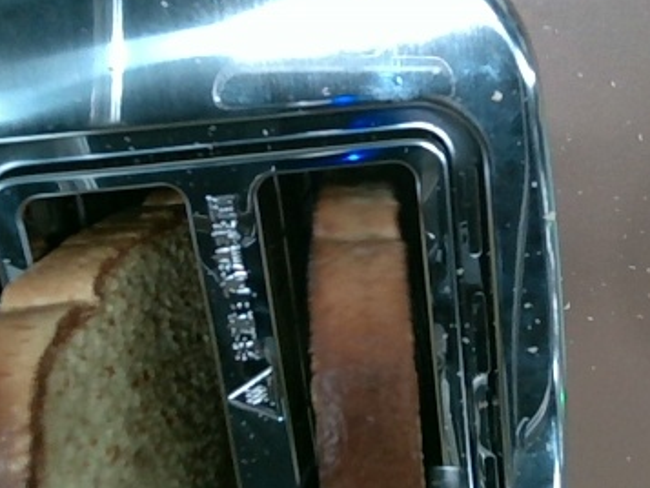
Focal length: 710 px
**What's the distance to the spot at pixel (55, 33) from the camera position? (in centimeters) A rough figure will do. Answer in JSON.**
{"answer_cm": 15}

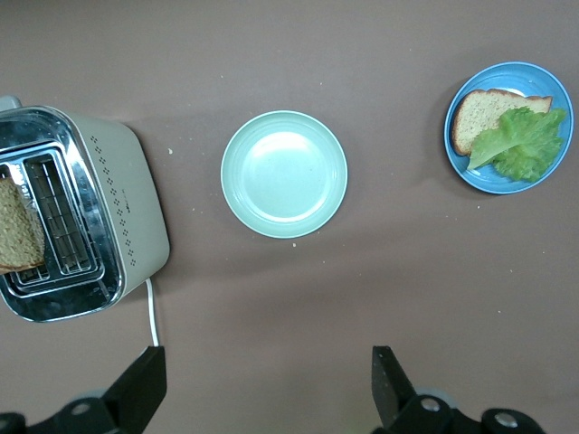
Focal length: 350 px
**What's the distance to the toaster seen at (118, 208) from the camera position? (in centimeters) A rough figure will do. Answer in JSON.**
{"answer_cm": 44}

